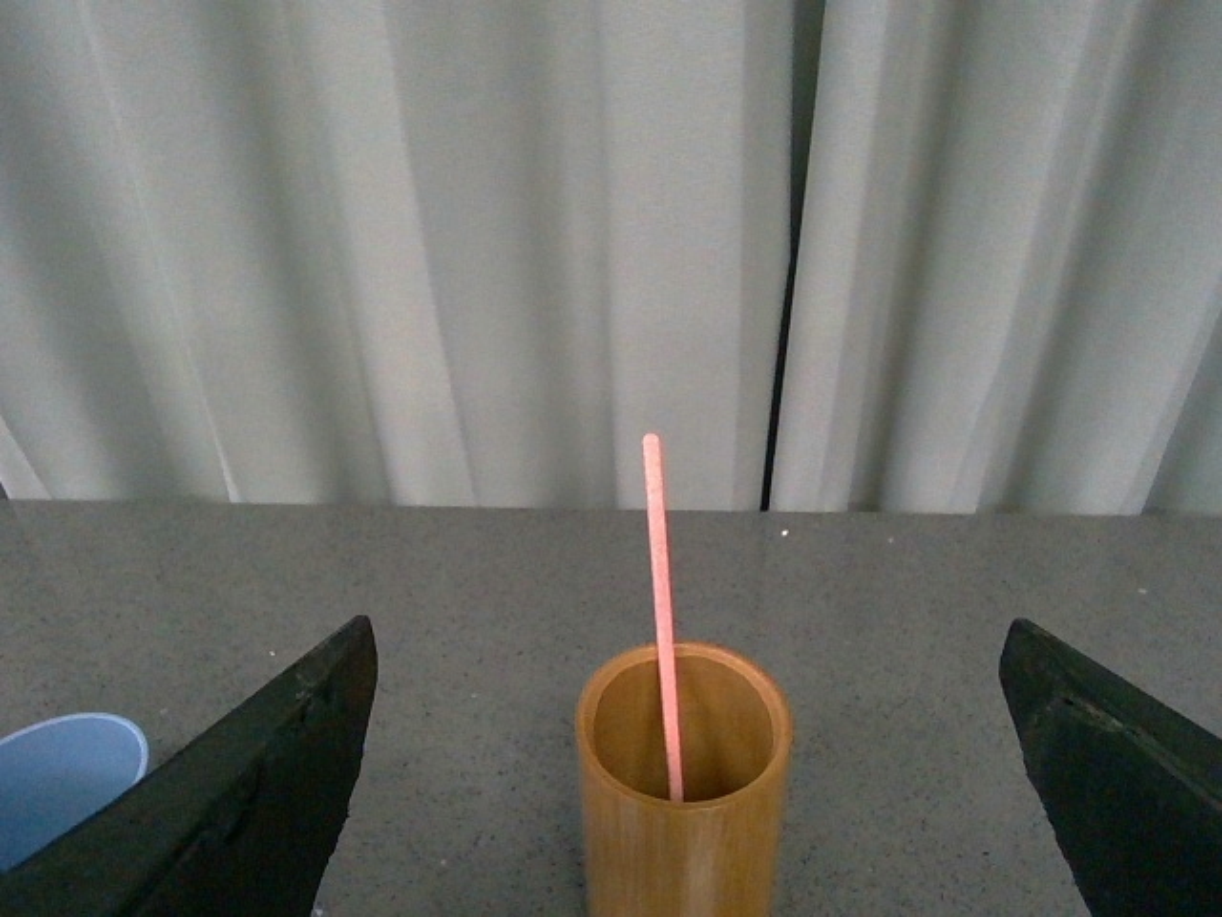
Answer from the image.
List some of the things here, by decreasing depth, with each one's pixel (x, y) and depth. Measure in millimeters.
white curtain: [293, 251], 572 mm
blue cup: [54, 772], 315 mm
pink stick: [652, 446], 302 mm
brown wooden cup: [709, 853], 262 mm

